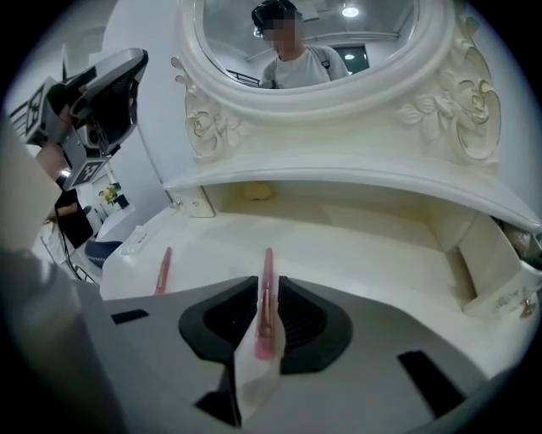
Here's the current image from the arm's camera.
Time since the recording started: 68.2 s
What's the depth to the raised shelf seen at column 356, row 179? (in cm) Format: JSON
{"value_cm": 9.5}

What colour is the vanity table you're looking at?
It is white or cream.

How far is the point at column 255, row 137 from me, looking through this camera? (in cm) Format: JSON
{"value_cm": 23.1}

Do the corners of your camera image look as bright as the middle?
No, the corners are dark, as is common with a wide-angle lens.

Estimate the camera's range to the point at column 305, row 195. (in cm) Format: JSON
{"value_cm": 25.1}

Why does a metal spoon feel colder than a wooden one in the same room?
Metal conducts heat away from your hand faster than wood does.

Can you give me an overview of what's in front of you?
I'm facing an ornate vanity table with carved flower decorations and a mirror that reflects a person. Two slim brush-like items are in view, one on the tabletop to the left and one at my gripper. Further back on the left there is another piece of equipment and part of a room.

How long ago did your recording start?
68.2 seconds ago.

